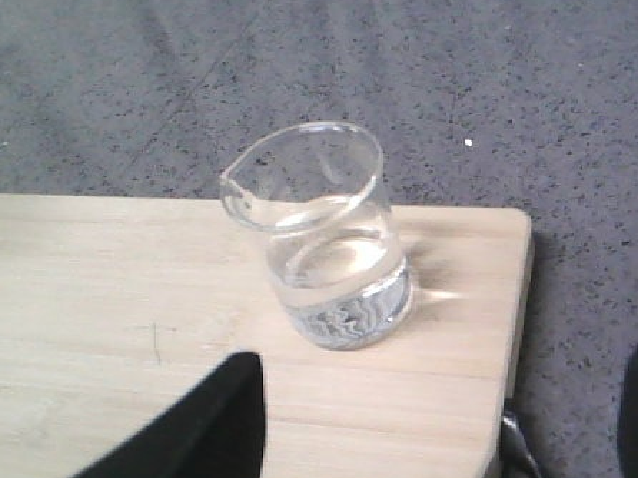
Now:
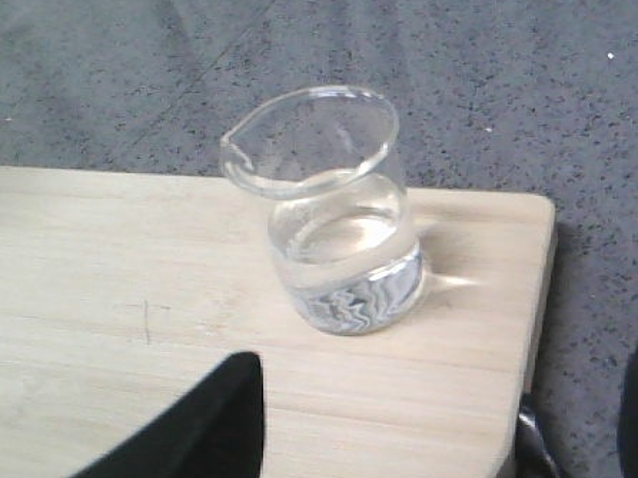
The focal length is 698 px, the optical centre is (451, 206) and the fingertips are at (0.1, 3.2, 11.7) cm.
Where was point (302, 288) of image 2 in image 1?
[299, 307]
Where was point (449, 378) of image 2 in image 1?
[438, 387]
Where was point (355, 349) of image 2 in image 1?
[350, 363]
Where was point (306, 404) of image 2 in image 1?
[306, 415]
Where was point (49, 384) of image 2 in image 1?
[68, 405]
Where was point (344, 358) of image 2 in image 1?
[340, 371]
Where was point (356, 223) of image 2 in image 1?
[347, 245]
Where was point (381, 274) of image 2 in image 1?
[372, 290]
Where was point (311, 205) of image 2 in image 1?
[305, 234]
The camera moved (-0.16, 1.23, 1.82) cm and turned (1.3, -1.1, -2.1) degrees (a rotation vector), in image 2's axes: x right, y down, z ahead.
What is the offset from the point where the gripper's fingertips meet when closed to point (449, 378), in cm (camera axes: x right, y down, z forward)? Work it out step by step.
Same point in image 1: (438, 387)
Lens distortion: small
Without the rotation = (438, 387) rotated by (-1.3, 1.1, 2.1) degrees = (444, 404)
Disparity in y = 404 − 378 = 26 px
Pixels from centre = 404 − 206 = 198 px
Depth = (focal length × move down − pixels from centre × move ahead) ÷ disparity = (698 × 1.23 − 198 × 1.82) ÷ 26 = (858.54 − 360.36) ÷ 26 = 498.18 ÷ 26 = 19.2 cm
Right of the camera = (x − centre x) × depth ÷ focal length = (449 − 451) × 19.2 ÷ 698 = -0.1 cm
Down from the camera = (y − centre y) × depth ÷ focal length = (378 − 206) × 19.2 ÷ 698 = 4.7 cm
Offset = (right, down, depth) − fingertips = (-0.1, 4.7, 19.2) − (0.1, 3.2, 11.7) = (-0.2, 1.5, 7.5) cm
Would the fingertips close on that exact spot? no
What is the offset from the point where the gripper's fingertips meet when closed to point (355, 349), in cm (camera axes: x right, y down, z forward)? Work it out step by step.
Same point in image 1: (350, 363)
Lens distortion: small
Without the rotation = (350, 363) rotated by (-1.3, 1.1, 2.1) degrees = (357, 376)
Disparity in y = 376 − 349 = 27 px
Pixels from centre = 376 − 206 = 170 px
Depth = (focal length × move down − pixels from centre × move ahead) ÷ disparity = (698 × 1.23 − 170 × 1.82) ÷ 27 = (858.54 − 309.4) ÷ 27 = 549.14 ÷ 27 = 20.3 cm
Right of the camera = (x − centre x) × depth ÷ focal length = (355 − 451) × 20.3 ÷ 698 = -2.8 cm
Down from the camera = (y − centre y) × depth ÷ focal length = (349 − 206) × 20.3 ÷ 698 = 4.2 cm
Offset = (right, down, depth) − fingertips = (-2.8, 4.2, 20.3) − (0.1, 3.2, 11.7) = (-2.9, 1.0, 8.6) cm
Would the fingertips close on that exact spot? no
